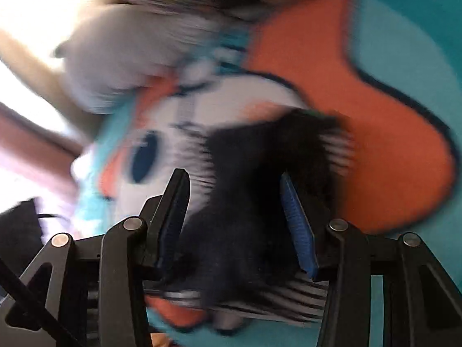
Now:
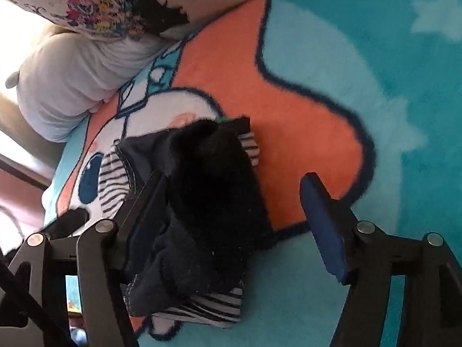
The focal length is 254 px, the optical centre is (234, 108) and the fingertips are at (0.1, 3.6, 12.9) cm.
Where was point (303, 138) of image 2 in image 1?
[398, 143]
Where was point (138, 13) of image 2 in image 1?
out of view
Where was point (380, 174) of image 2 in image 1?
out of view
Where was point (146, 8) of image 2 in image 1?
out of view
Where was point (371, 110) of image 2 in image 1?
[461, 124]
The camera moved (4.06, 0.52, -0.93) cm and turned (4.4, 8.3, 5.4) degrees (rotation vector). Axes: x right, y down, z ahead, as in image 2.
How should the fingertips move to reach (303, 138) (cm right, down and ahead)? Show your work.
In image 1: (398, 143)
Lens distortion: too large to triangulate
Estimated depth ≈ 15.6 cm
Right of the camera ≈ 4.4 cm
Down from the camera ≈ 1.9 cm
From the fingertips = (right, down, depth) - fingertips = (4.4, 1.9, 15.6) - (0.1, 3.6, 12.9) = (4.3, -1.7, 2.7) cm
Is that point where the fingertips would close? no
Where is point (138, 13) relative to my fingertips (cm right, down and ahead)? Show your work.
In image 1: out of view, so can't triangulate
Estimated depth ≈ 27.5 cm
Right of the camera ≈ -11.6 cm
Down from the camera ≈ -11.4 cm
From the fingertips = (right, down, depth) - fingertips = (-11.6, -11.4, 27.5) - (0.1, 3.6, 12.9) = (-11.7, -15.0, 14.6) cm
Is that point where the fingertips would close? no
